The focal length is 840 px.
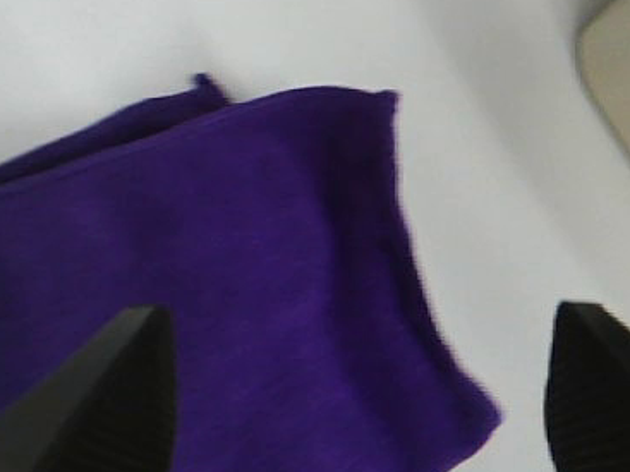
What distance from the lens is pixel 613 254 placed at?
1.341 ft

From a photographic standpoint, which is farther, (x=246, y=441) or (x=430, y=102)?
(x=430, y=102)

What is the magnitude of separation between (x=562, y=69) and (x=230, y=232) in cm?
23.1

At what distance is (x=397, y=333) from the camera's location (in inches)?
12.11

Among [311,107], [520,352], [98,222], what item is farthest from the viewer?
[520,352]

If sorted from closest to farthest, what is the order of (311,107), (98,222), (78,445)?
(78,445), (98,222), (311,107)

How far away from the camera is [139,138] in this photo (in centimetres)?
27.4

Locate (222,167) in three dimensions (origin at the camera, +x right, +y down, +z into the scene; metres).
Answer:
(-0.030, -0.022, 0.274)

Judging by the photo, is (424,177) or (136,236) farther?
(424,177)

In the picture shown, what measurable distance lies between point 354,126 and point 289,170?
3.6 cm

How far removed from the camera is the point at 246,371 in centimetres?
26.7

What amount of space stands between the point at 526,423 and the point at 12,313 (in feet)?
0.686

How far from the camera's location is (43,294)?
236 millimetres

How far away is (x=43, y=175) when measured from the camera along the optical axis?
0.799ft

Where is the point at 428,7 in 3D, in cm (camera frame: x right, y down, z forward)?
(5.1, -10.3, 37.5)

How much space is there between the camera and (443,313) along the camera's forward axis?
0.337 meters

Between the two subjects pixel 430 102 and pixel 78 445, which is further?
pixel 430 102

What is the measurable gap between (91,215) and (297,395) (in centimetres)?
8.7

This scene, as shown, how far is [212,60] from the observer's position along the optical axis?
300 millimetres

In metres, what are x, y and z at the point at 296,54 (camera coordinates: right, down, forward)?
(-0.007, -0.070, 0.324)

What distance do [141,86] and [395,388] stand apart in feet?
0.444

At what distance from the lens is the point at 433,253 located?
342 millimetres

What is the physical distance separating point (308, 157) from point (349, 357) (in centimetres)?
7.0
